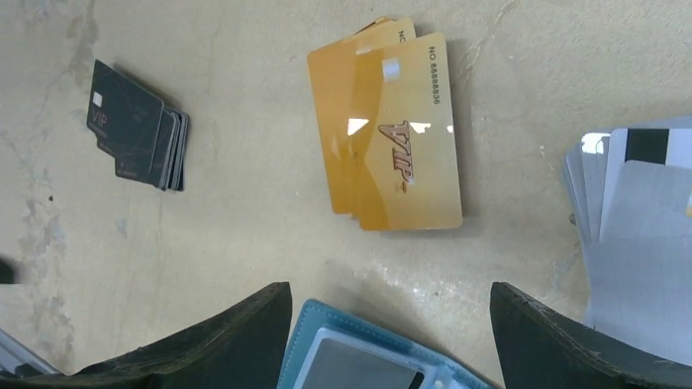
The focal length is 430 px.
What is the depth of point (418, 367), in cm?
20.9
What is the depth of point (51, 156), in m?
0.387
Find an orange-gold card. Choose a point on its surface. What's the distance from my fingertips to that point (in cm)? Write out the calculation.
Where the fingertips would meet: at (388, 296), depth ≈ 14.8 cm
Orange-gold card: at (408, 199), depth ≈ 20.3 cm
Ahead = object depth - fingertip depth = 20.3 - 14.8 = 5.5 cm
Right of the fingertips ≈ 0.9 cm
Down from the fingertips ≈ -3.6 cm
Distance = √(ahead² + right² + down²) = √(5.5² + 0.9² + (-3.6)²) = 6.6 cm
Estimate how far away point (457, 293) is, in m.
0.210
